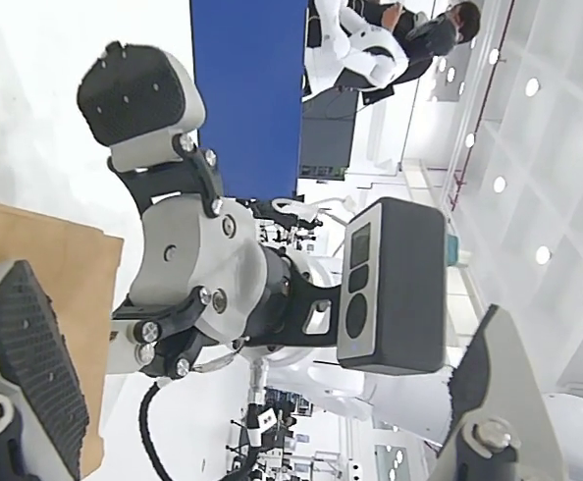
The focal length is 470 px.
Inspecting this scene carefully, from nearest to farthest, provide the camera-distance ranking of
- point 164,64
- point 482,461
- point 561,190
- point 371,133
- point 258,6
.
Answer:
point 482,461 → point 164,64 → point 258,6 → point 561,190 → point 371,133

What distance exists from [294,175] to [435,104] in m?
6.64

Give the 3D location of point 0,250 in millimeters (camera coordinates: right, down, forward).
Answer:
(-65, 2, 98)

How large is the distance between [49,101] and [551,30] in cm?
741.6

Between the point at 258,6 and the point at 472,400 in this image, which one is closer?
the point at 472,400

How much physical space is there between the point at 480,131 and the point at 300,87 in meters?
7.00

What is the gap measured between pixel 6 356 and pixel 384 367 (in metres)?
0.13

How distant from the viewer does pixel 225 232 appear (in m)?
0.23

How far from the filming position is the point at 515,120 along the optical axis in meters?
6.89

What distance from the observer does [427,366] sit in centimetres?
17.2

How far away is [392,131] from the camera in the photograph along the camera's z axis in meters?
7.39

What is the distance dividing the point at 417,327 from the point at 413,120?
7.64 meters

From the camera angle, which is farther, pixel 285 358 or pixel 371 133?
pixel 371 133

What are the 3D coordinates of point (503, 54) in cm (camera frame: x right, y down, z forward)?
(296.5, -259.4, 709.7)

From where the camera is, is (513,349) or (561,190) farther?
(561,190)

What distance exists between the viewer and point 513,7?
694.1 cm

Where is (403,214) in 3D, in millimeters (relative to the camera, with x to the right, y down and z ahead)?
(43, -10, 188)

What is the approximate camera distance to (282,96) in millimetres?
1149

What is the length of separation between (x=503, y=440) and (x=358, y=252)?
0.12 metres

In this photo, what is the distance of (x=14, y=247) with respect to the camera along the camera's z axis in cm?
10.5

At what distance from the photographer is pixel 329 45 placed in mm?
2306

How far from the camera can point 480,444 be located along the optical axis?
0.266ft

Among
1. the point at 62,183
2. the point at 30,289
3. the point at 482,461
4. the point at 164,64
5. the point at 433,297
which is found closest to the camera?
the point at 482,461
